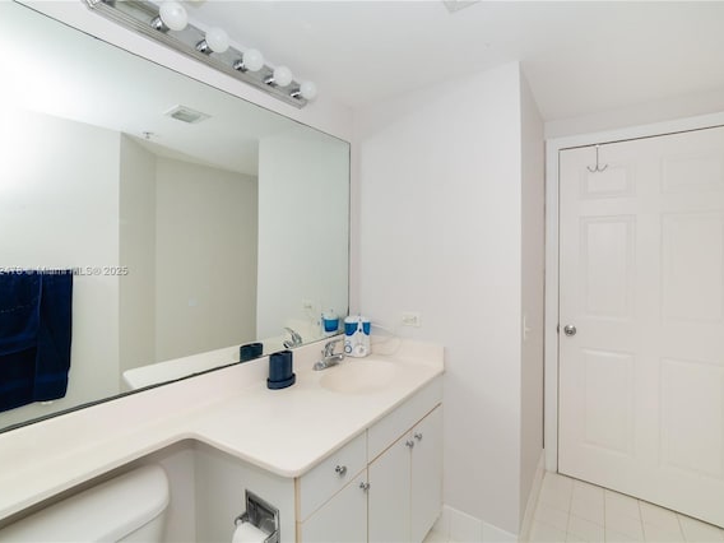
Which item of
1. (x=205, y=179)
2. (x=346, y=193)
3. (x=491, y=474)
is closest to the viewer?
(x=205, y=179)

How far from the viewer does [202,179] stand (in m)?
1.34

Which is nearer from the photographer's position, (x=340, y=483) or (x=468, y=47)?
(x=340, y=483)

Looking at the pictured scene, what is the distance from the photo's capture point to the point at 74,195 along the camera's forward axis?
103cm

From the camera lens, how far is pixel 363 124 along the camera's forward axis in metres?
2.01

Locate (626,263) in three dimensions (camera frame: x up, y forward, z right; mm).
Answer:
(50, 1926, 1619)

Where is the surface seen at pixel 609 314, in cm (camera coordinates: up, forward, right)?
(-27, 199, 156)

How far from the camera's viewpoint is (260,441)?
1.02 meters

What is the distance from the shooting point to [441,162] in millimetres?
1711

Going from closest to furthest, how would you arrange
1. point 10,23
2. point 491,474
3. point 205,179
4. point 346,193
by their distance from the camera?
point 10,23, point 205,179, point 491,474, point 346,193

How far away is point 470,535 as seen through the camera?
162 cm

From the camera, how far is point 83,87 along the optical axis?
106 cm

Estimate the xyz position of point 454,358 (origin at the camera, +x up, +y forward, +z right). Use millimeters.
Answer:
(-461, 1696, 492)

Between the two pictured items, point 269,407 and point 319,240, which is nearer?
point 269,407

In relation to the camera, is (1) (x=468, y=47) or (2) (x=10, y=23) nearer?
(2) (x=10, y=23)

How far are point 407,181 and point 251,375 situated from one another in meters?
1.28

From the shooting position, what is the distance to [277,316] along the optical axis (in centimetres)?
163

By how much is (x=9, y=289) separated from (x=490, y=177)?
1.80m

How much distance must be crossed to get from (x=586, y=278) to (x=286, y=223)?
1902 millimetres

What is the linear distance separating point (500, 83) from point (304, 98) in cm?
96

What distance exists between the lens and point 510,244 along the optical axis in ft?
5.00

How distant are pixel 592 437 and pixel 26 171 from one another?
300 centimetres

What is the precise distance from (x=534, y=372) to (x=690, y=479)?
102 cm
